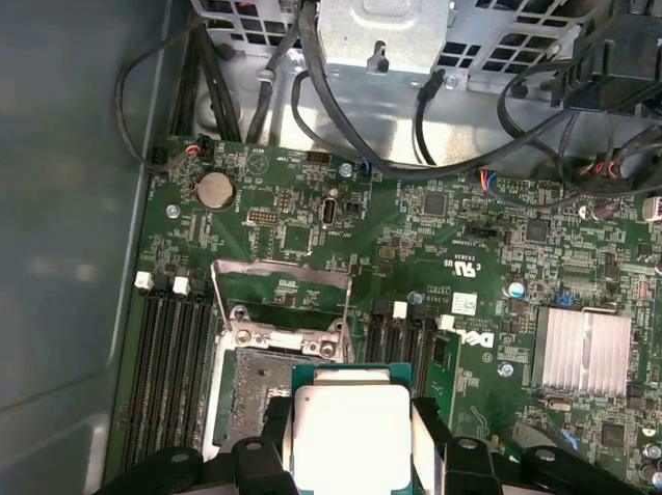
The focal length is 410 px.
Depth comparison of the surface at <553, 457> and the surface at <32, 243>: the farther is the surface at <32, 243>.
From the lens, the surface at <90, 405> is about 8.1 inches away.
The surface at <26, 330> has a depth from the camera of 6.2 inches.
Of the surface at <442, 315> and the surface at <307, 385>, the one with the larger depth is the surface at <442, 315>.
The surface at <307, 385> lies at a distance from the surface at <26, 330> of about 4.4 inches.
